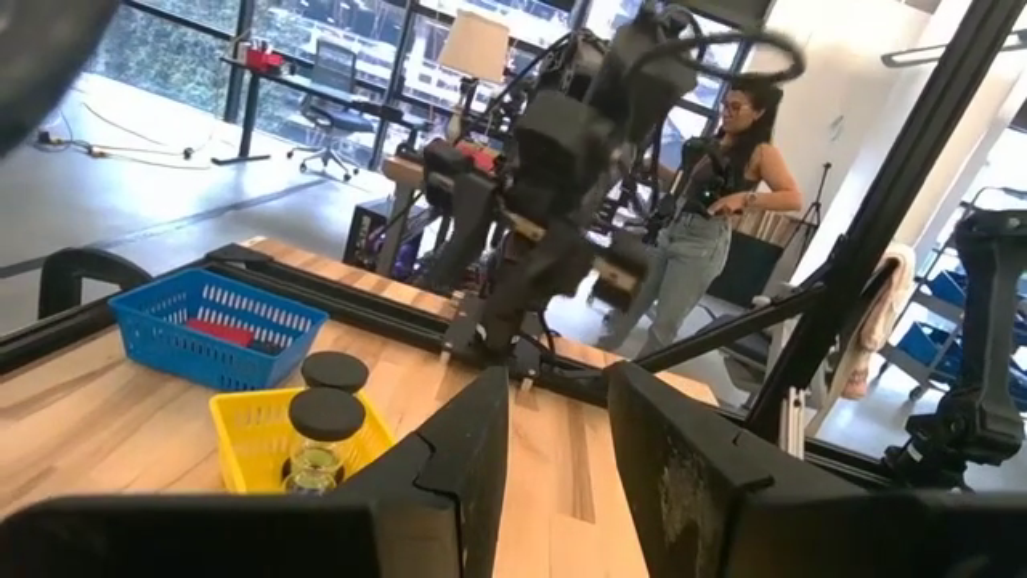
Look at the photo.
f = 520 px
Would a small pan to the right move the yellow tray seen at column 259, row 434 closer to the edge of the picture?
yes
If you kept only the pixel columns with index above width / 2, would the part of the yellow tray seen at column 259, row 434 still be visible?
no
